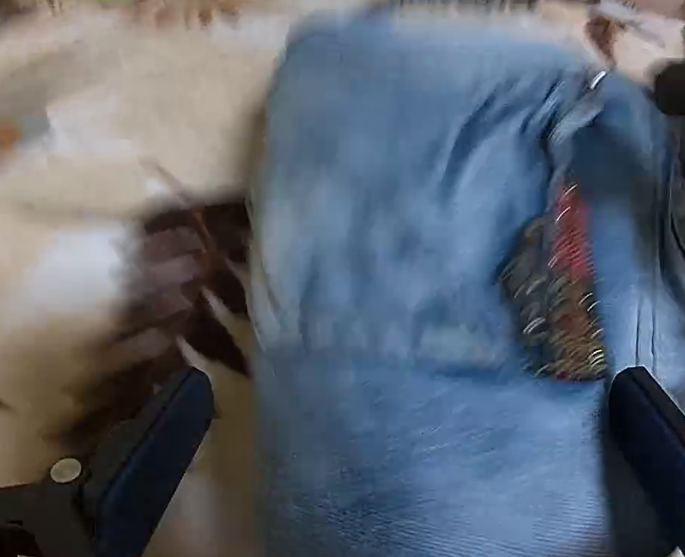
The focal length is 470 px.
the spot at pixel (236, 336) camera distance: 15.6 centimeters
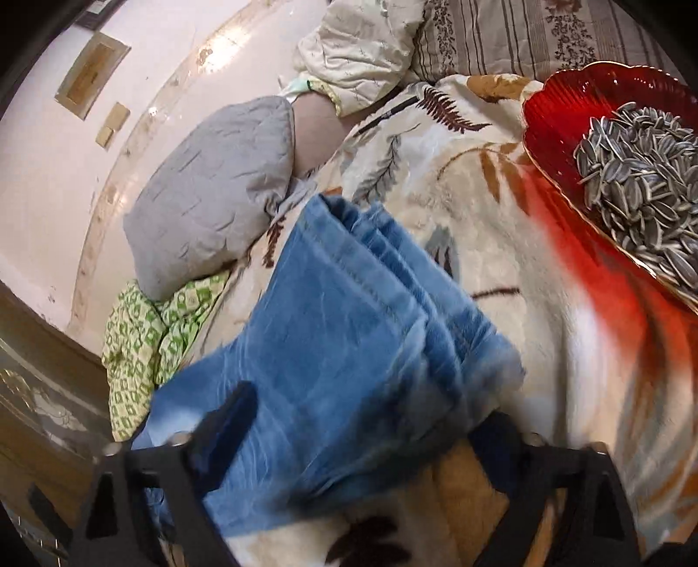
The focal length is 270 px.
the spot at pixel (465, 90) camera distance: 24.3 centimeters
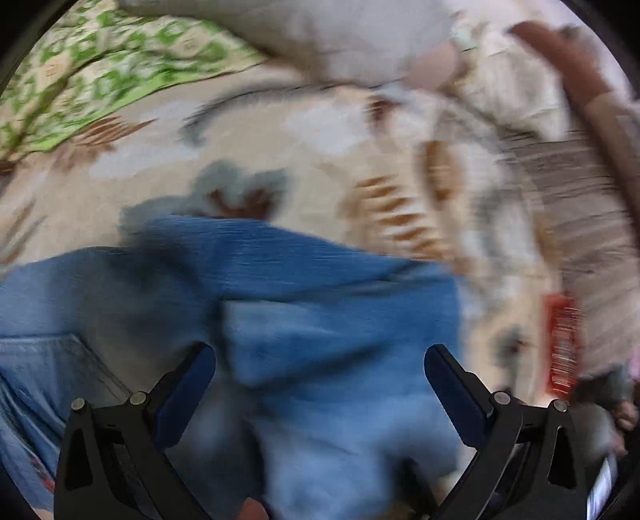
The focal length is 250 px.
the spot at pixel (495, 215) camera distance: 29.1 centimeters
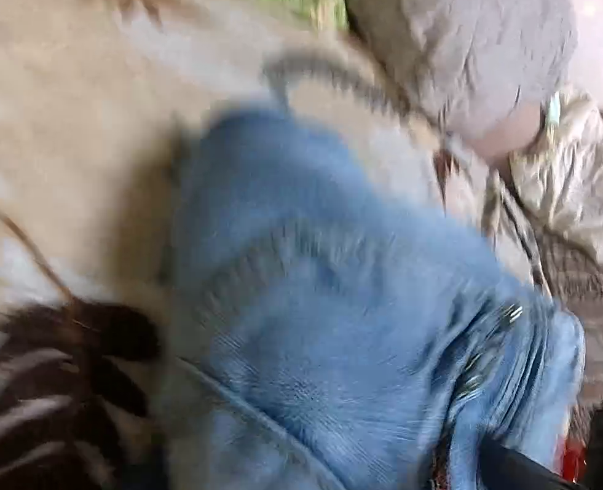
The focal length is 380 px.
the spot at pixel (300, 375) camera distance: 8.1 centimeters
